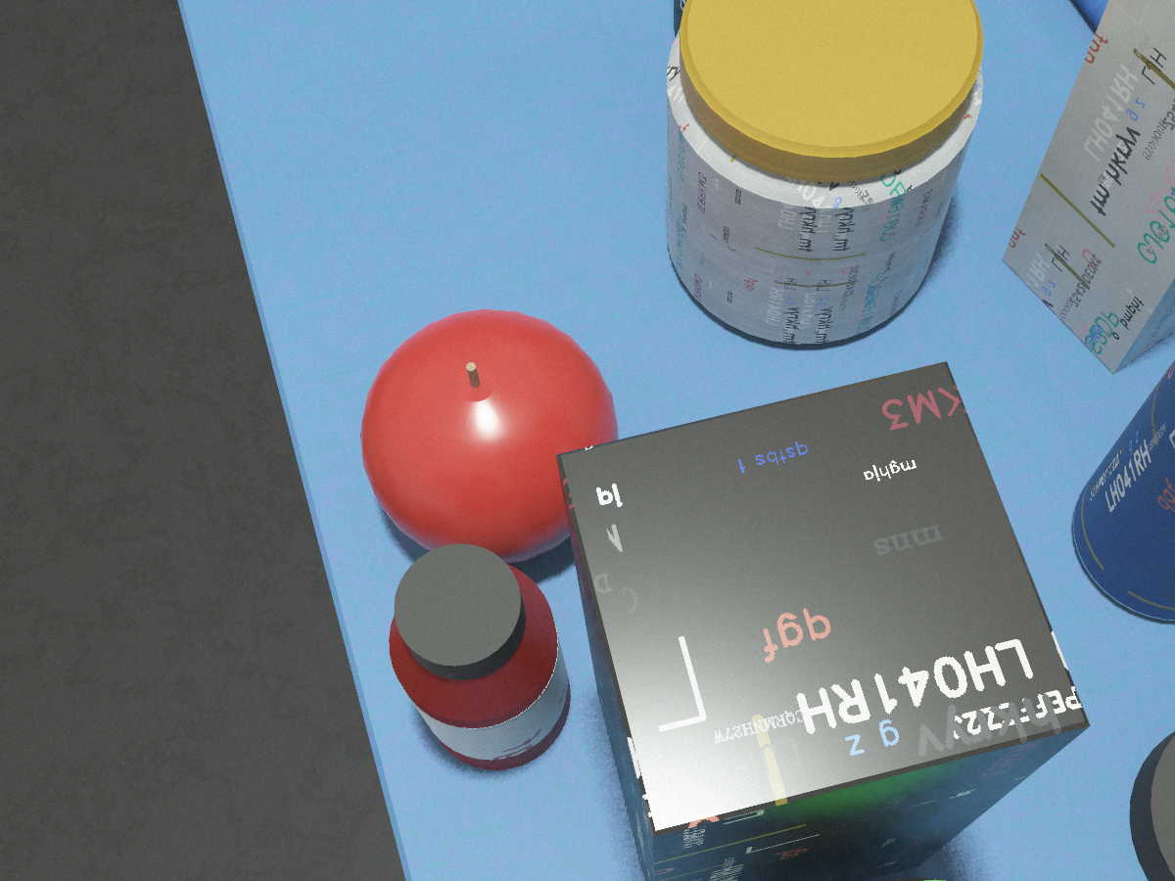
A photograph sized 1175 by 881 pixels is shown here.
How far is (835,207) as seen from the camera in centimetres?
37.8

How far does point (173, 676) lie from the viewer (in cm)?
129.6

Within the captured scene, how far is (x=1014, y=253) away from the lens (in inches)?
17.90

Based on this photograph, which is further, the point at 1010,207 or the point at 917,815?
the point at 1010,207

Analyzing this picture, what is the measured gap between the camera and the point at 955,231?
0.47m

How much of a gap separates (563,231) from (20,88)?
1321 mm

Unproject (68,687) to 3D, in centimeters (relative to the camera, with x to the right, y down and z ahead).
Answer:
(-48.0, 22.9, 129.6)

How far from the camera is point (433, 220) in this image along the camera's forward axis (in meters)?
0.48

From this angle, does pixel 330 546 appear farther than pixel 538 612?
Yes

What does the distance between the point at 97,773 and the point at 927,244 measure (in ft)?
3.48

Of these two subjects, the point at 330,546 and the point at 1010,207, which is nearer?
the point at 330,546

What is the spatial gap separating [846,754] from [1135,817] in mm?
195

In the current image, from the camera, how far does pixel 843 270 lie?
16.07 inches

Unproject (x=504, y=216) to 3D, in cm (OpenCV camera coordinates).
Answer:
(-2.8, -7.7, 48.1)

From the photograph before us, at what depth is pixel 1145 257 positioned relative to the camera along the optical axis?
39.7 centimetres

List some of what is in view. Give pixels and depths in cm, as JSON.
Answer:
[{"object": "jar", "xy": [816, 156], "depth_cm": 36.4}, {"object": "box", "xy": [812, 633], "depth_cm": 23.8}]

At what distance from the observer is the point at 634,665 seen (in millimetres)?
237

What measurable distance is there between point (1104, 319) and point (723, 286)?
11.8 cm
